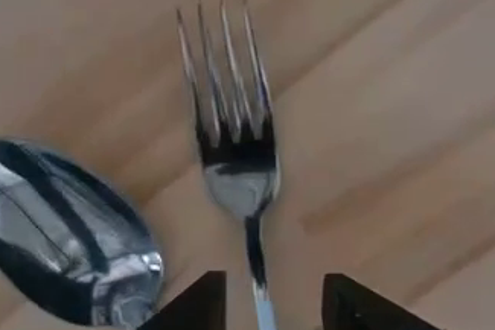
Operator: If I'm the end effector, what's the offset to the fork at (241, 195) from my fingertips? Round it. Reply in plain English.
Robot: Looks like 1 centimeter to the left, 2 centimeters up and 3 centimeters forward.
